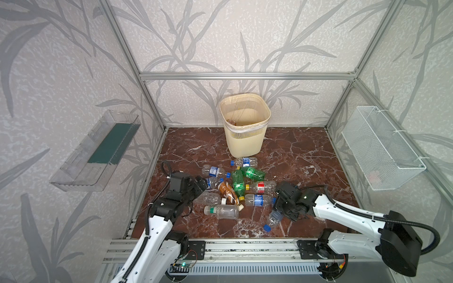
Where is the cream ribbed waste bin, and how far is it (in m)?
(246, 117), 1.105 m
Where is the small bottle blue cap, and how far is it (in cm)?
(242, 162), 100.9 cm
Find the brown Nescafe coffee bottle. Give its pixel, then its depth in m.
(225, 187), 0.883 m
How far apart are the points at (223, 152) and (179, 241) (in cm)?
56.2
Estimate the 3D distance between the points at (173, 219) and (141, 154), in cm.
63.4
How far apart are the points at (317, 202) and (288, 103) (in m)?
0.747
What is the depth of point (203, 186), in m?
0.720
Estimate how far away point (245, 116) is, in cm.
109.7
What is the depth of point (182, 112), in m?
1.197
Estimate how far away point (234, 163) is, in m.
1.012
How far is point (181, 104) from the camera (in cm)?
113.9
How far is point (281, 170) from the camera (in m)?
1.019
